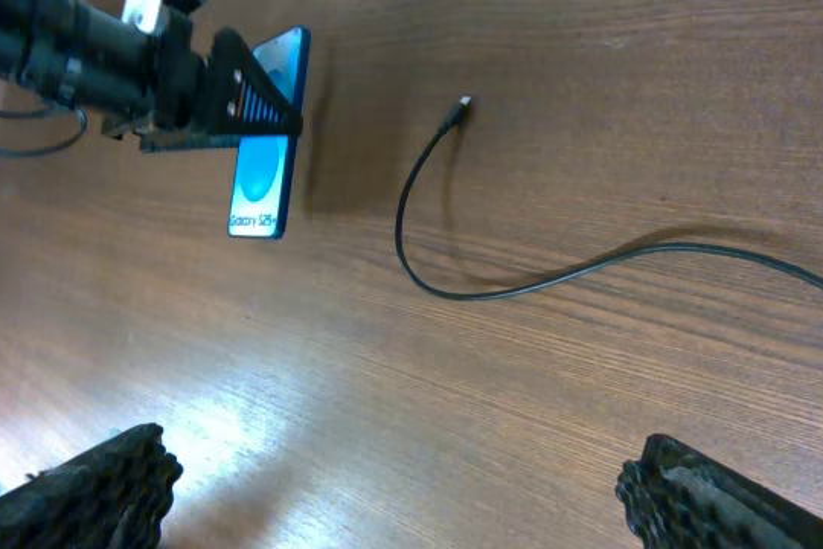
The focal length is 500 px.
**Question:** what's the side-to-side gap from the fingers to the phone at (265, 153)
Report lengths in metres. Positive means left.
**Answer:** 0.108

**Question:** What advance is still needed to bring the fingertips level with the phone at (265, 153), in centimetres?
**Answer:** 30.6

